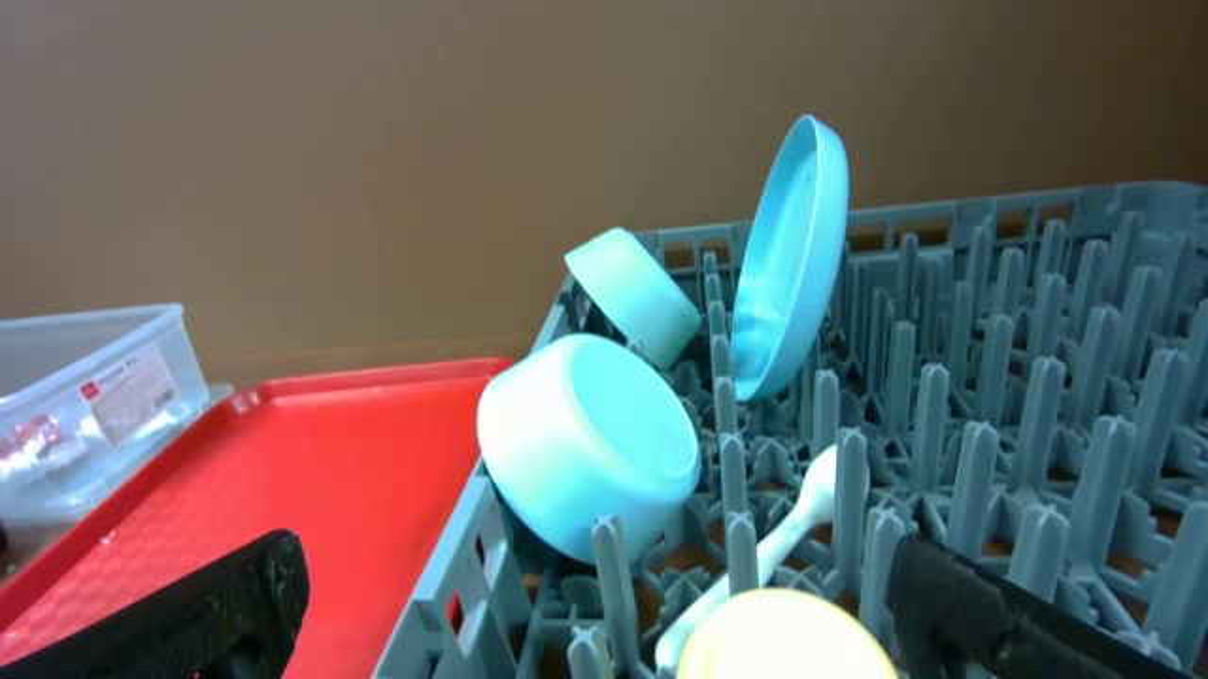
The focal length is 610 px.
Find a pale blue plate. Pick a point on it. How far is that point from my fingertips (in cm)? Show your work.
Where the fingertips would meet: at (596, 562), depth ≈ 9.5 cm
Pale blue plate: at (786, 338), depth ≈ 33.0 cm
Forward = object depth - fingertip depth = 33.0 - 9.5 = 23.5 cm
Right of the fingertips ≈ 10.1 cm
Down from the fingertips ≈ -3.5 cm
Total distance = √(forward² + right² + down²) = √(23.5² + 10.1² + (-3.5)²) = 25.8 cm
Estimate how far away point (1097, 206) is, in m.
0.505
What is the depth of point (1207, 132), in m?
0.498
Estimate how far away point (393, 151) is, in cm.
58.7
